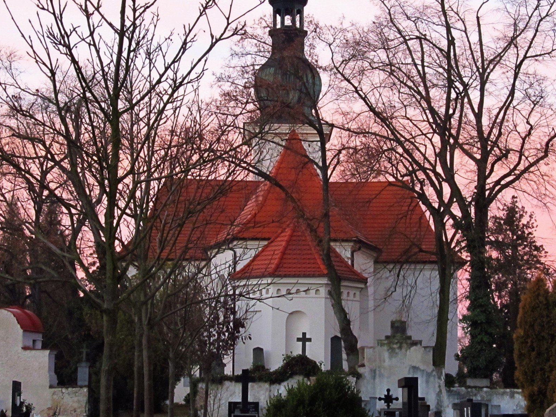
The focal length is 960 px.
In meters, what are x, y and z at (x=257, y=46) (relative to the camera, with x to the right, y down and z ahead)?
(-0.55, -4.31, 25.46)

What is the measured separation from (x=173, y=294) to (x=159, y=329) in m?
7.19

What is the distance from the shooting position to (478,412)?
1264cm

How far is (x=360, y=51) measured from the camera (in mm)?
25357

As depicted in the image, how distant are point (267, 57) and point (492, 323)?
9517mm

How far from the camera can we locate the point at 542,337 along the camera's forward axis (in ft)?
69.0

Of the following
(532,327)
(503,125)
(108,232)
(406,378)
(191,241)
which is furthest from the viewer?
(503,125)

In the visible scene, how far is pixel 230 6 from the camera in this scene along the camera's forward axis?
8.57 m

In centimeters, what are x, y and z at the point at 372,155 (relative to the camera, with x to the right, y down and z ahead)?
(244, -137, 2464)

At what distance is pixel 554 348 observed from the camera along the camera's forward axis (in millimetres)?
20747

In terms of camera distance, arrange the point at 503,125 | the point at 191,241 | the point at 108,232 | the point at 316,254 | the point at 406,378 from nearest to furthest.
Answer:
the point at 108,232 < the point at 191,241 < the point at 406,378 < the point at 503,125 < the point at 316,254

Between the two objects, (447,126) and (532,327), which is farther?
(447,126)

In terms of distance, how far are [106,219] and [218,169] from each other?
11.8ft

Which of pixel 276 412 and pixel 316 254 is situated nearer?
pixel 276 412

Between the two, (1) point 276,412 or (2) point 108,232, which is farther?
(1) point 276,412

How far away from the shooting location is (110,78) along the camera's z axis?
8.43 meters

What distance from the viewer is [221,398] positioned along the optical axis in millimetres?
26667

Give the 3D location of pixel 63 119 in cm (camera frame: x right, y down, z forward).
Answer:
(-177, -74, 795)

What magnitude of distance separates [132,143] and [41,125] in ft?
3.21

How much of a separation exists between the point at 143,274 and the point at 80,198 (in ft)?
5.61

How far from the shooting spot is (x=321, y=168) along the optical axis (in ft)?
88.2

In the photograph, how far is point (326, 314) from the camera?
97.0 ft

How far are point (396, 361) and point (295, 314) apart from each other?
255 inches
